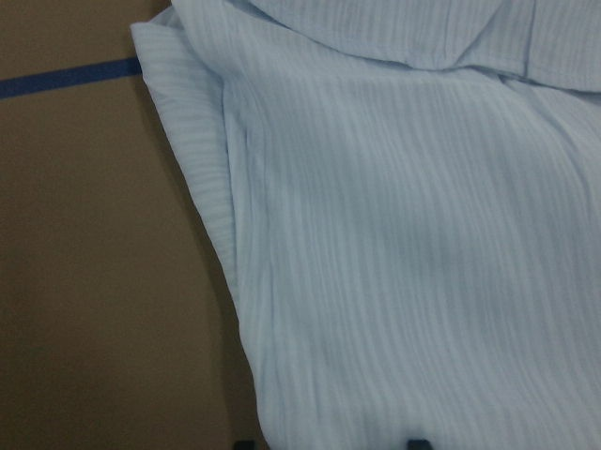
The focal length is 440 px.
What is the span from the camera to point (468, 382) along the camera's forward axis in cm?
17.8

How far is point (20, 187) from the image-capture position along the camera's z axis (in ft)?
0.628

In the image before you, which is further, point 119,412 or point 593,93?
point 593,93

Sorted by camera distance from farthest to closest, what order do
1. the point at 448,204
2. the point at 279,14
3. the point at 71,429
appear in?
the point at 279,14
the point at 448,204
the point at 71,429

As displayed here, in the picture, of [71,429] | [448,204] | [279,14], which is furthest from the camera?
[279,14]

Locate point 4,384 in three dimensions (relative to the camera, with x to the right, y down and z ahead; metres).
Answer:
(-0.116, 0.062, 0.169)

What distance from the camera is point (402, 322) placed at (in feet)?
0.603

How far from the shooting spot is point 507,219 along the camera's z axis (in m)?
0.195

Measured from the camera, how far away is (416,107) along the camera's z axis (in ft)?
0.665

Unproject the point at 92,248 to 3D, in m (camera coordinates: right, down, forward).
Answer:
(-0.089, 0.009, 0.186)

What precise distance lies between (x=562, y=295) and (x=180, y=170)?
0.177 meters

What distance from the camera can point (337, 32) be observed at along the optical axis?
0.223m

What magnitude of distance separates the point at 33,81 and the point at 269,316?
158 mm

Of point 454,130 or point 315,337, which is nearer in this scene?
point 315,337

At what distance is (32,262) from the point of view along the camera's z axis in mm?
183

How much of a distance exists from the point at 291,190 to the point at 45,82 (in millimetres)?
129

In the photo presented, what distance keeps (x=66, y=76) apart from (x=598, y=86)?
0.265 metres

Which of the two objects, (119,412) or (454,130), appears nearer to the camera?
(119,412)

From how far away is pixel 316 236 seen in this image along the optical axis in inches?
7.47

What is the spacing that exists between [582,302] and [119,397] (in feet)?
0.646

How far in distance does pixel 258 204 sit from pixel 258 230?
1.2cm

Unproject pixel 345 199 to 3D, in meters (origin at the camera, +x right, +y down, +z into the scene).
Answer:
(0.019, -0.013, 0.193)

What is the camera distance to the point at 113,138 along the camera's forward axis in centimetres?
20.1
